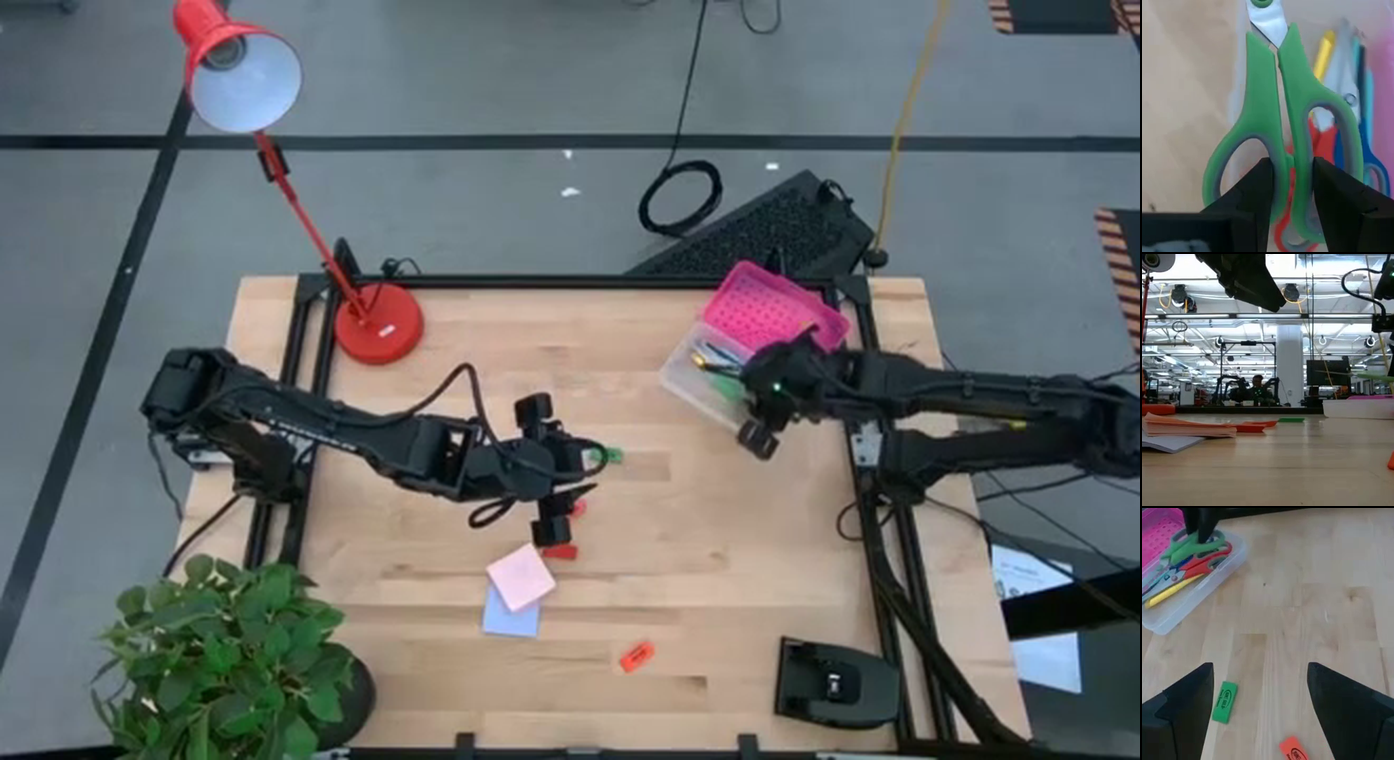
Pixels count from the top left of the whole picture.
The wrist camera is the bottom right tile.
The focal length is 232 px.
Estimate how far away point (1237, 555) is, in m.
0.382
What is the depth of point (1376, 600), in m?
0.311
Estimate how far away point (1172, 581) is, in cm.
40.5
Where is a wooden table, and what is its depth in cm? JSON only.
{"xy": [1346, 610], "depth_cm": 31.5}
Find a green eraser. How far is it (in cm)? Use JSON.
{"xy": [1224, 701], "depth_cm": 28.5}
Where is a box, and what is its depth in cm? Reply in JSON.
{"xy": [1224, 567], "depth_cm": 37.4}
